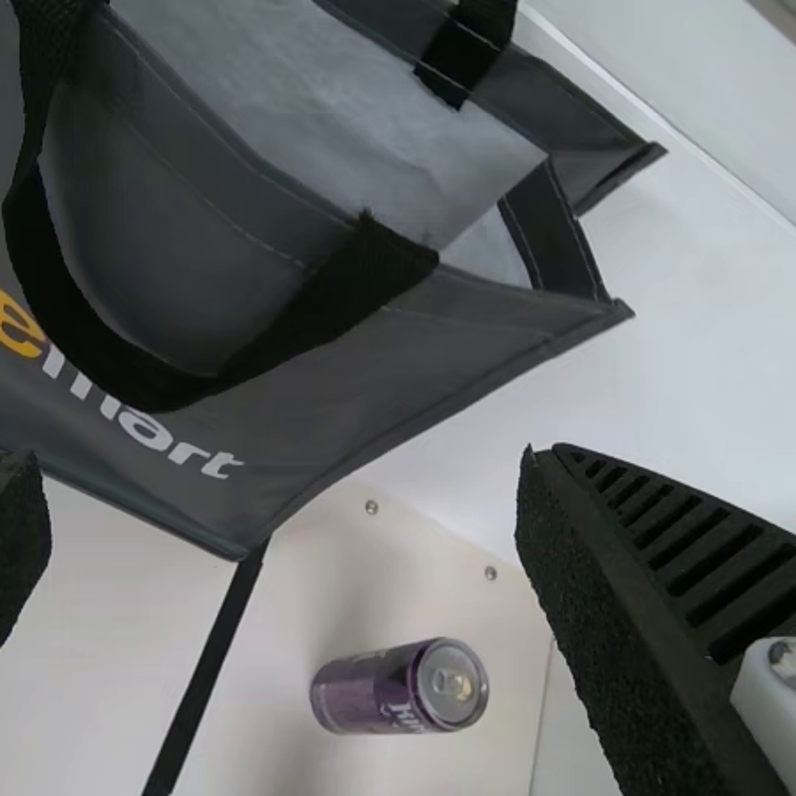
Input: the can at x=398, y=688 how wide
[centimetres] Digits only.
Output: 5.3
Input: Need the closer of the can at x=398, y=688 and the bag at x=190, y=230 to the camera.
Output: bag
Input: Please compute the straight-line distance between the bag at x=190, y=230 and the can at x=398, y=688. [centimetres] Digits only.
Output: 32.7
